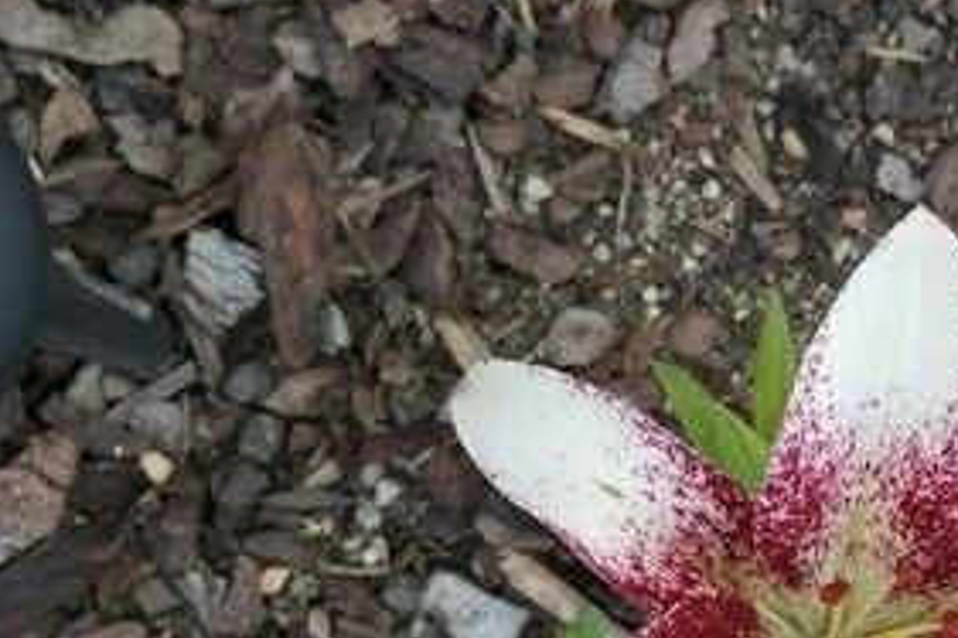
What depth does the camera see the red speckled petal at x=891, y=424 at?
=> About 70.5cm
